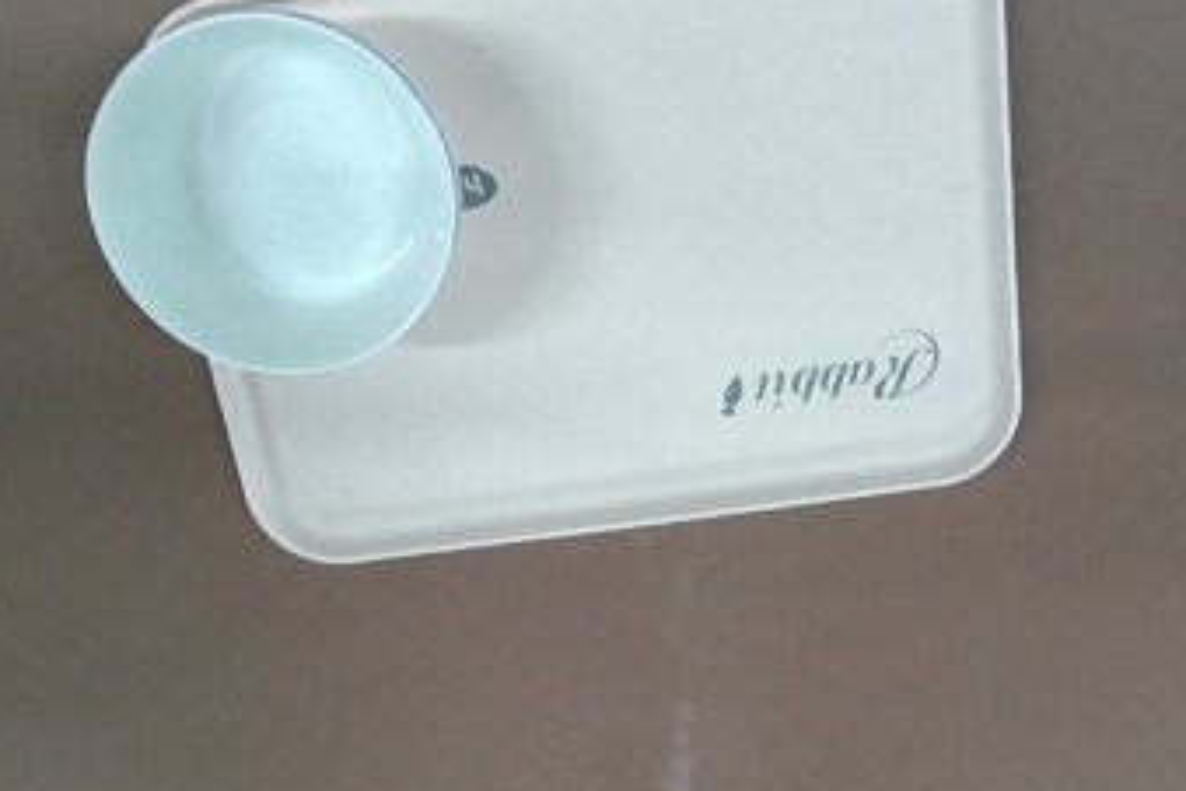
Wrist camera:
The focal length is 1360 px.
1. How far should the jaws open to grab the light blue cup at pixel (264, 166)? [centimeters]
11.8 centimeters
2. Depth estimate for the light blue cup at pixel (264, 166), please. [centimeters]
47.6 centimeters
